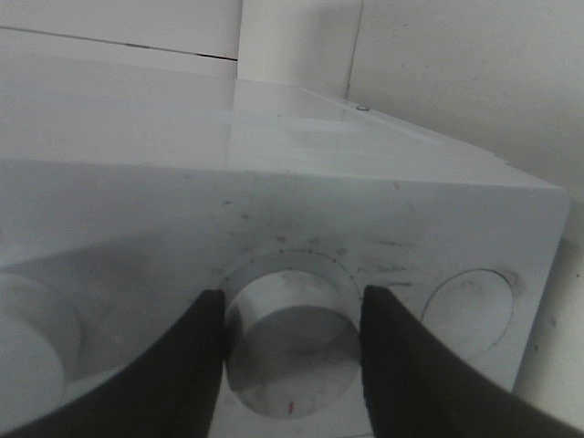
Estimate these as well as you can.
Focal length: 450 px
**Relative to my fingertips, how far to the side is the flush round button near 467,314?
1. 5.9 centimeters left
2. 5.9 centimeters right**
2

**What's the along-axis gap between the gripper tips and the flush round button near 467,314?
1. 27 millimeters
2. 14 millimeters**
1

